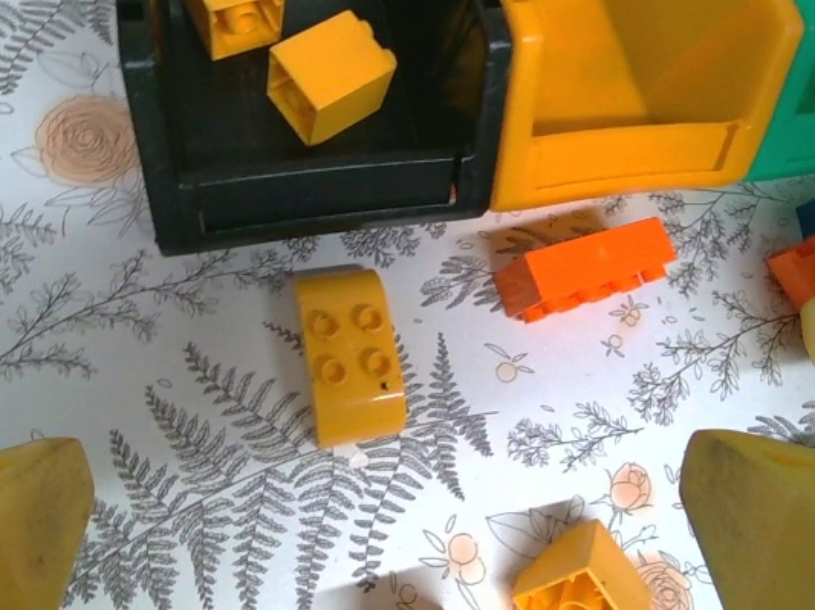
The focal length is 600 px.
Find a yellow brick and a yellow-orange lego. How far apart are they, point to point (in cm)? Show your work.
Yellow brick: pixel (346, 326), depth ≈ 21.0 cm
Yellow-orange lego: pixel (329, 81), depth ≈ 22.5 cm
Offset across the image ≈ 9.1 cm
Depth offset = 22.5 - 21.0 = 1.5 cm
Distance = sqrt(offset across the image^2 + depth offset^2) = sqrt(9.1^2 + 1.5^2) = 9.2 cm
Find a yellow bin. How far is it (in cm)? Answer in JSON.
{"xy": [655, 51], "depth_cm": 28.5}
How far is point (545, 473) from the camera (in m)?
0.23
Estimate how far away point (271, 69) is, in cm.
23.4
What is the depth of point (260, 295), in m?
0.23
